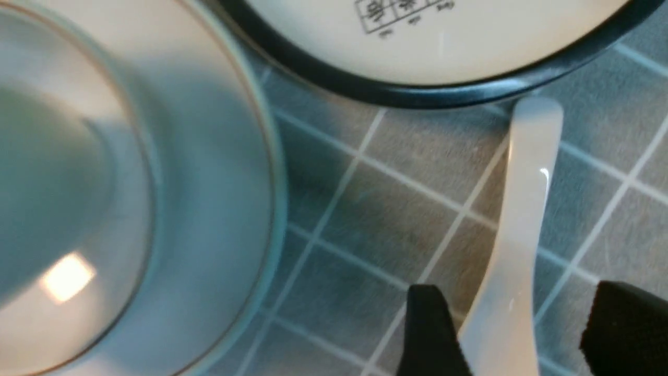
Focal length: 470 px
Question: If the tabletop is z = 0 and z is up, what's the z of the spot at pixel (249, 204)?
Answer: About 0.015 m.

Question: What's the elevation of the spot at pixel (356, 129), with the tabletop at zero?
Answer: About 0.000 m.

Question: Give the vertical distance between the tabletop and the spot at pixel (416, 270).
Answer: About 0.000 m.

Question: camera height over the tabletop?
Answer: About 0.191 m.

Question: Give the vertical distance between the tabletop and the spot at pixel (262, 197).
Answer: About 0.016 m.

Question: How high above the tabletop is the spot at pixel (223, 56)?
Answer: About 0.019 m.

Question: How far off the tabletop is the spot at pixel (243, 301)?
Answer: About 0.017 m.

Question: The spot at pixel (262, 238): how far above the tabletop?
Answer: About 0.016 m.

